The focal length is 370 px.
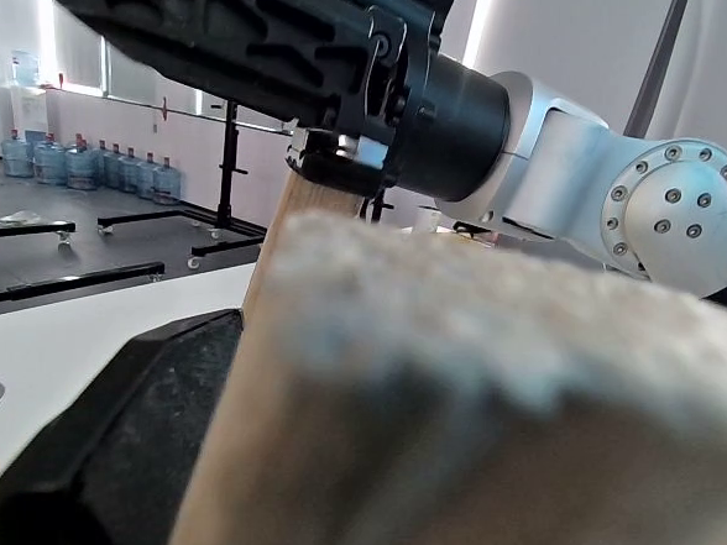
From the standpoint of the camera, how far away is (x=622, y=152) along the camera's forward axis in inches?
5.75

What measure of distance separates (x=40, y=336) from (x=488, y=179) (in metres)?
0.435

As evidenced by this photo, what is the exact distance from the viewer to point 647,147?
0.469 feet

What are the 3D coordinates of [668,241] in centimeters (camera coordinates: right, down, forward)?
(12.1, -1.2, 14.6)

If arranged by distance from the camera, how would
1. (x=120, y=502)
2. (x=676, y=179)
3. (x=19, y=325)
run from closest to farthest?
(x=120, y=502), (x=676, y=179), (x=19, y=325)

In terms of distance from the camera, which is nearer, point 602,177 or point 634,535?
point 634,535

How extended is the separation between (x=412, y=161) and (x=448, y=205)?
3.6cm

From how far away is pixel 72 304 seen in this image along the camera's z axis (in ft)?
1.417

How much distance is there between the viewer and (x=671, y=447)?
62 millimetres

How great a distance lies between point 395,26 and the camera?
4.45 inches

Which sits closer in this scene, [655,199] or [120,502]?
[120,502]

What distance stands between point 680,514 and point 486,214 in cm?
11.6

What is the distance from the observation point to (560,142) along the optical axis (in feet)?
0.480

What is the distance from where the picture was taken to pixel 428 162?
142 mm

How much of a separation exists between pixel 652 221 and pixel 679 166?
0.022 metres

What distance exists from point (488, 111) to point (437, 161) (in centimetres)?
2.6

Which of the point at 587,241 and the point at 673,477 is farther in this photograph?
the point at 587,241

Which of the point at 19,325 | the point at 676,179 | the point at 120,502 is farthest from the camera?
the point at 19,325

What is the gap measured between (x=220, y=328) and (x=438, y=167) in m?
0.101

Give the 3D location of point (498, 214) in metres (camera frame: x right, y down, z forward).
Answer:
(0.056, -0.024, 0.154)

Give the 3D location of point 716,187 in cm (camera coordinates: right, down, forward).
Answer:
(13.2, -3.2, 13.8)

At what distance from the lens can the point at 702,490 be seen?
2.31 inches

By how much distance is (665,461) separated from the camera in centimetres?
6.1
